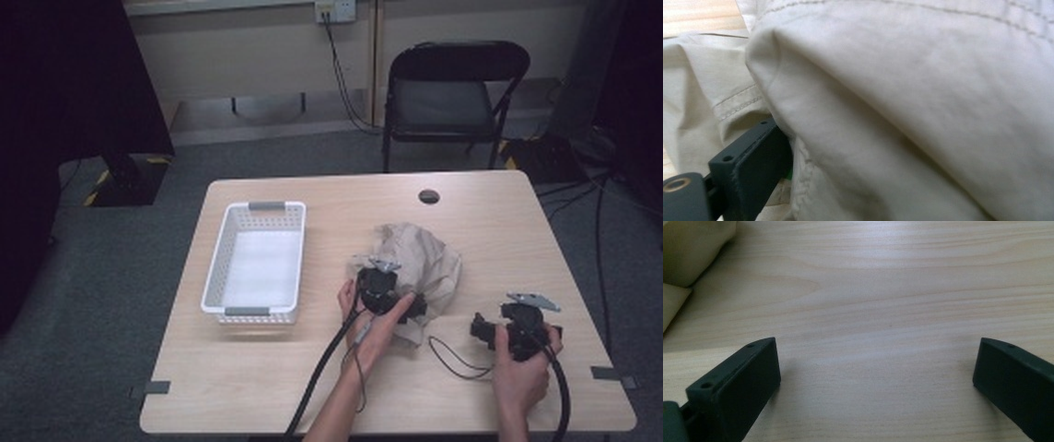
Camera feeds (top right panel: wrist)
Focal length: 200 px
[request] distance from camera to point (x=733, y=27)?
[reply] 150 mm
[request] I want to know how far point (x=899, y=141) is from the camera.
[reply] 59 mm
[request] whether point (x=872, y=135) is farther from the viewer than point (x=679, y=17)
[reply] No
